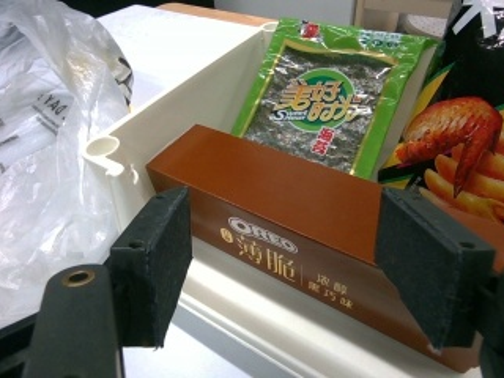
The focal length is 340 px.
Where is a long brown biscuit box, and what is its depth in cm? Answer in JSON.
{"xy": [285, 213], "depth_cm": 16.3}
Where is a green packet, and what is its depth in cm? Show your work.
Position in the image: (325, 95)
Endpoints: (263, 63), (401, 110)
Apparent size = √((401 - 263)² + (110 - 63)²) = 146 px
Physical size ≈ 10.5 cm
Depth = focal length · physical size / apparent size = 340 · 10.5 / 146 = 24.5 cm
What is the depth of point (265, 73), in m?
0.254
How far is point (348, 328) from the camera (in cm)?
17.1
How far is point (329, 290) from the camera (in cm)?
17.0
